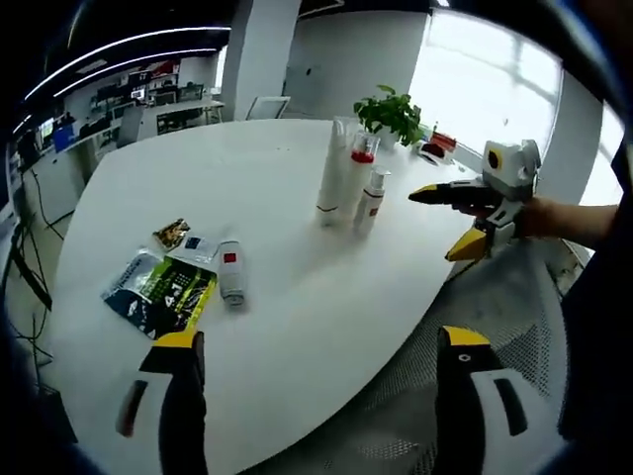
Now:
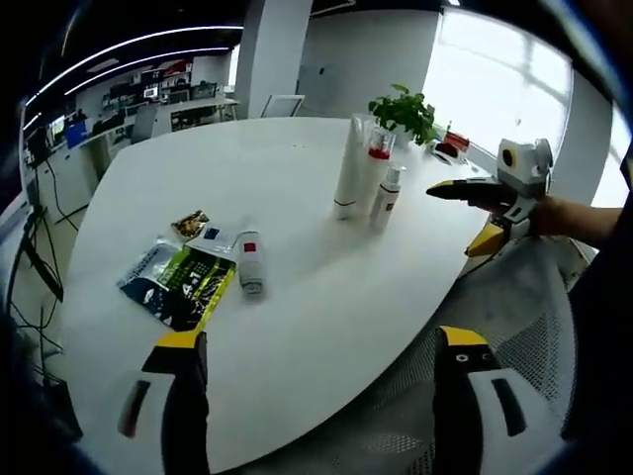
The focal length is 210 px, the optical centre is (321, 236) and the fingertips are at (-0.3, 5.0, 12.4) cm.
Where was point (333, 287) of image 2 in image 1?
[317, 296]
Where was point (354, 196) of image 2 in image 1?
[337, 201]
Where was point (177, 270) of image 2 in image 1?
[159, 282]
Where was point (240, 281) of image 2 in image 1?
[221, 293]
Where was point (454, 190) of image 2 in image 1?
[437, 194]
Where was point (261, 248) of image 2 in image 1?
[242, 258]
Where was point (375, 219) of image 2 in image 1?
[359, 224]
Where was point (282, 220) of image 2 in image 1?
[264, 227]
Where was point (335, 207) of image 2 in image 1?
[318, 213]
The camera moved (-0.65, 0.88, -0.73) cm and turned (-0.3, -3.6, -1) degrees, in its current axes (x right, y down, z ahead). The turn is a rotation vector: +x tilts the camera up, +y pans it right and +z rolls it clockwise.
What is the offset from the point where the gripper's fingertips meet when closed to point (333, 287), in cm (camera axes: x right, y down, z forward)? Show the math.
In image 1: (317, 296)
Lens distortion: small
With the camera's turn undone = (317, 296) rotated by (0.3, 3.6, 1) degrees = (329, 295)
Parallax in y = 295 - 287 = 8 px, too small to triangulate
Depth ~ 26.5 cm
Right of the camera ~ 1.6 cm
Down from the camera ~ 6.6 cm
Offset = (right, down, depth) - fingertips = (1.6, 6.6, 26.5) - (-0.3, 5.0, 12.4) = (1.9, 1.6, 14.1) cm
Between the fingers? no
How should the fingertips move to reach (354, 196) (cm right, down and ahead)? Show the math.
In image 1: (337, 201)
Lens distortion: small
With the camera's turn undone = (337, 201) rotated by (0.3, 3.6, 1) degrees = (351, 200)
Parallax in y = 200 - 196 = 4 px, too small to triangulate
Depth ~ 35.6 cm
Right of the camera ~ 5.7 cm
Down from the camera ~ -7.0 cm
Offset = (right, down, depth) - fingertips = (5.7, -7.0, 35.6) - (-0.3, 5.0, 12.4) = (6.0, -12.0, 23.2) cm
Between the fingers? no
